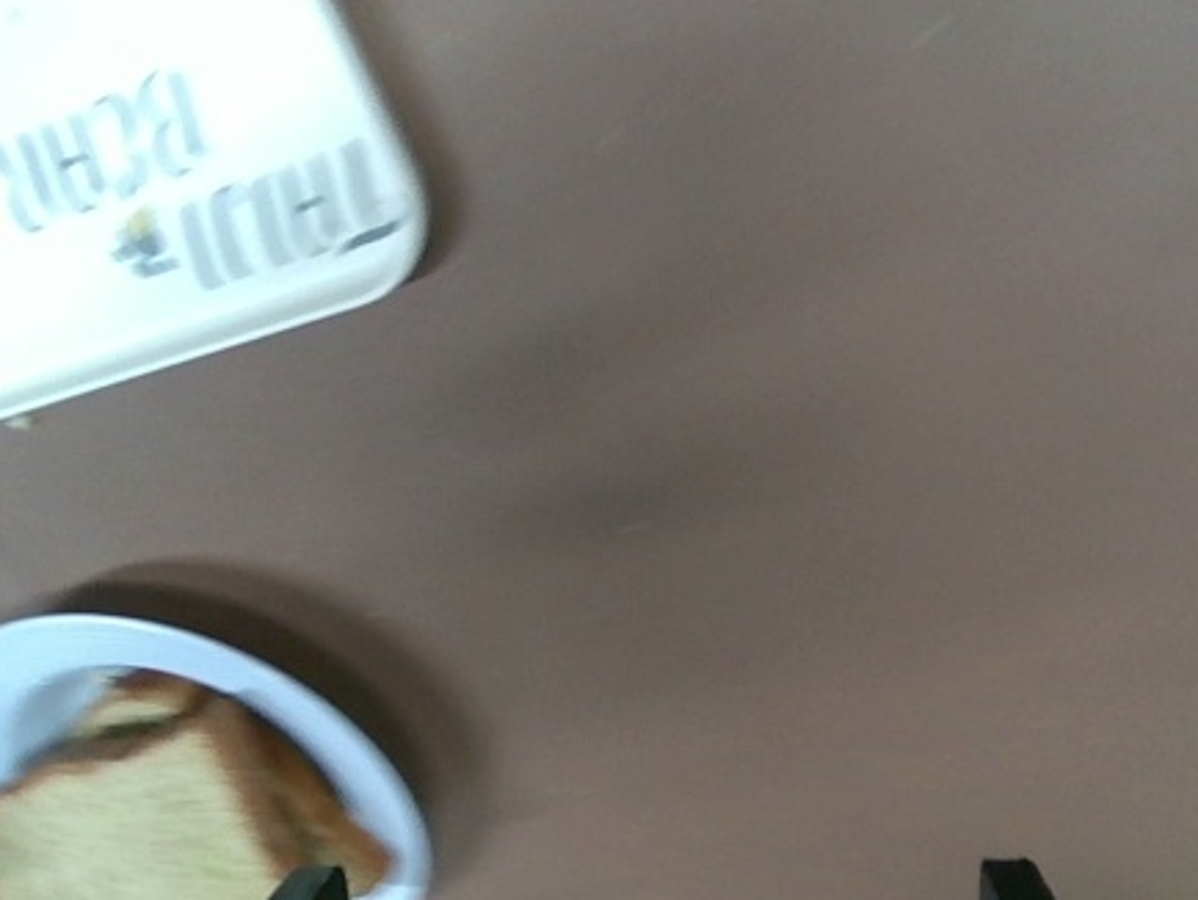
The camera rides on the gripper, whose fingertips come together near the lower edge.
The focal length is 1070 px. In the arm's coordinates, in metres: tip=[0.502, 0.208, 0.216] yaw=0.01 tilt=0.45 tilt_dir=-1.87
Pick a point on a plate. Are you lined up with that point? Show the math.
Plate: pixel (6, 694)
Where the gripper would land: (795, 330)
Gap right in the image ≈ -0.319 m
Gap up in the image ≈ -0.161 m
Image right, in the arm's axes = (cos(yaw), sin(yaw)) = (cos(0.01), sin(0.01)) = (1.000, 0.010)
Image up, in the arm's axes = (-sin(yaw), cos(yaw)) = (-0.010, 1.000)
Move = gap right × image right + gap up × image up = -0.319 × (1.000, 0.010) + (-0.161) × (-0.010, 1.000) = (-0.317, -0.164) m
Target = tip + move = (0.502, 0.208) + (-0.317, -0.164) = (0.185, 0.044) m
Distance to move = √((-0.317)² + (-0.164)²) = 0.357 m
Lined up (within 0.02 m)? 0.357 ≥ 0.02, so no
